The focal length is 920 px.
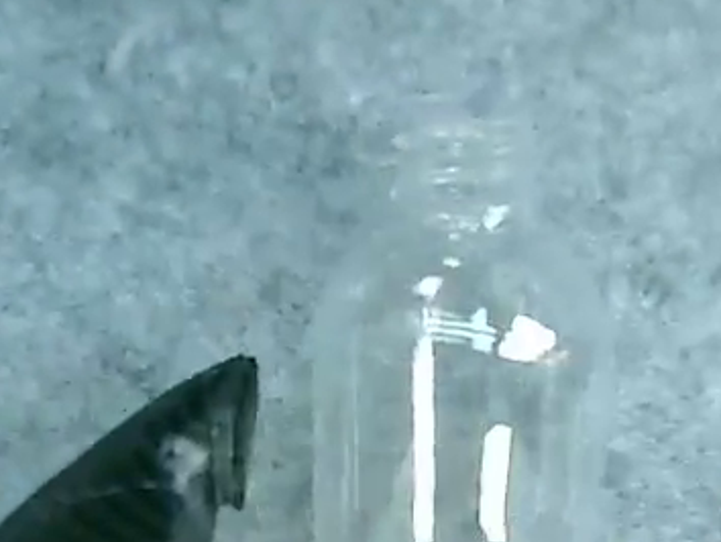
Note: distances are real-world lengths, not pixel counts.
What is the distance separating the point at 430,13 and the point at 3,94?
0.063m

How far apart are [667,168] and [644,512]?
61 mm

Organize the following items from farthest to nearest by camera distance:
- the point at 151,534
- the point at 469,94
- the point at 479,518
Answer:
the point at 479,518
the point at 469,94
the point at 151,534

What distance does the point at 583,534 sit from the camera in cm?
16.3

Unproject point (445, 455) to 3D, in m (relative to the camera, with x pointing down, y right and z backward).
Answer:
(0.031, 0.014, -0.156)

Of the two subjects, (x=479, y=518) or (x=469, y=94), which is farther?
(x=479, y=518)

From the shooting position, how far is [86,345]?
144mm

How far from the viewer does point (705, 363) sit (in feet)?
0.504

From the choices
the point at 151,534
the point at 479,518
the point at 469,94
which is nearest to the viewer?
the point at 151,534

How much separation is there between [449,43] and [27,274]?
0.072 m

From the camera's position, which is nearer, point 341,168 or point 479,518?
point 341,168

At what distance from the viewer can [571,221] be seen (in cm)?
14.3

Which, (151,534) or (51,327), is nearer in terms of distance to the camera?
(151,534)

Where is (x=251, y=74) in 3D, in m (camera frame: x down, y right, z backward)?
(-0.029, -0.016, -0.132)

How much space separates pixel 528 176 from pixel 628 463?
0.054m

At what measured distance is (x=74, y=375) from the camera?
0.480ft

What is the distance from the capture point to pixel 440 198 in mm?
140

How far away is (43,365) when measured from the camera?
14.5 centimetres

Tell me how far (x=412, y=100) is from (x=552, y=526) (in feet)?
0.258

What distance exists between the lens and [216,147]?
135 mm

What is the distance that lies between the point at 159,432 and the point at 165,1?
60mm

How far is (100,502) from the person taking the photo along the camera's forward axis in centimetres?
9.6

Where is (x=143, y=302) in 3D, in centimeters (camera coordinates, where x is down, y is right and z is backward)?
(0.5, -3.4, -14.3)
